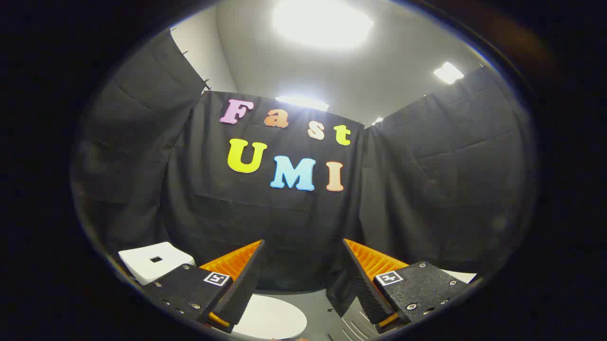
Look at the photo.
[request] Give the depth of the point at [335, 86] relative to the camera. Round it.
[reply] I'd estimate 99 inches.
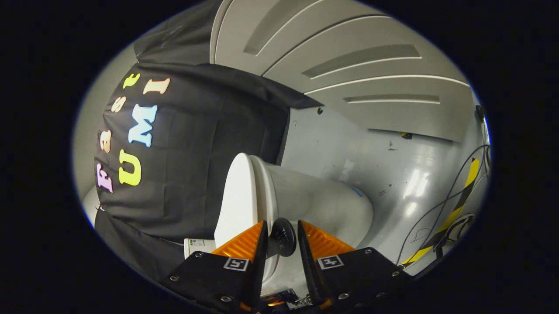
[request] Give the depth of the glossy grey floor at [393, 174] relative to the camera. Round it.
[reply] I'd estimate 15 inches.
